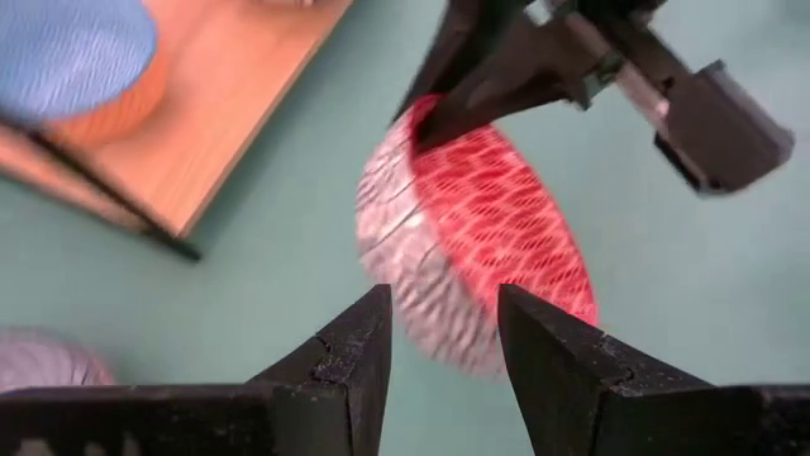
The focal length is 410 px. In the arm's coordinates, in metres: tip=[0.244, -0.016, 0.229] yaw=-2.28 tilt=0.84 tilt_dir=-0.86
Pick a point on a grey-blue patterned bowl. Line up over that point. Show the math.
Grey-blue patterned bowl: at (77, 43)
Spot straight below the gripper: (372, 395)
Error right in the image ≈ -0.227 m
Error up in the image ≈ 0.217 m
Image right, in the arm's axes = (cos(yaw), sin(yaw)) = (cos(-2.28), sin(-2.28)) = (-0.651, -0.759)
Image up, in the arm's axes = (-sin(yaw), cos(yaw)) = (0.759, -0.651)
Move = error right × image right + error up × image up = -0.227 × (-0.651, -0.759) + 0.217 × (0.759, -0.651) = (0.312, 0.031) m
New position = tip + move = (0.244, -0.016) + (0.312, 0.031) = (0.556, 0.015) m
Length of the move = √(0.312² + 0.031²) = 0.314 m
Lined up already (within 0.02 m)? 0.314 ≥ 0.02, so no
